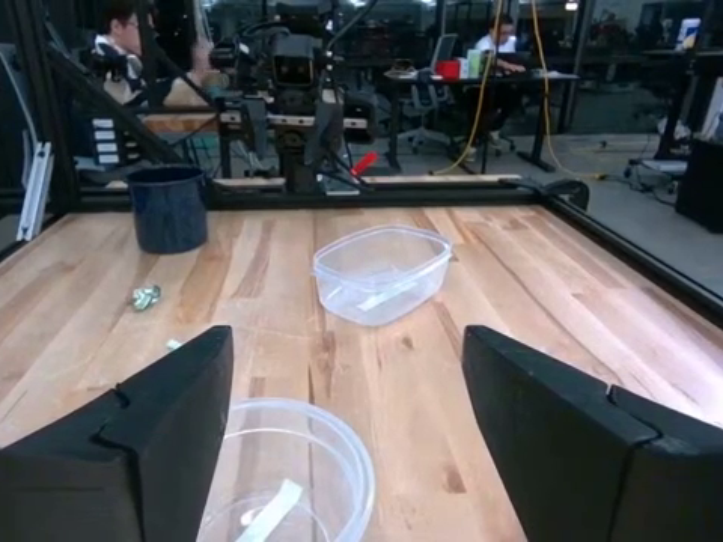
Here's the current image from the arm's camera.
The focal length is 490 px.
What's the depth to the spot at pixel (351,175) (centimeters)?
76.2
What's the depth to the spot at pixel (695,76) (centimeters)?
364.5
What's the depth to the spot at pixel (104,133) (centimeters)?
140.9
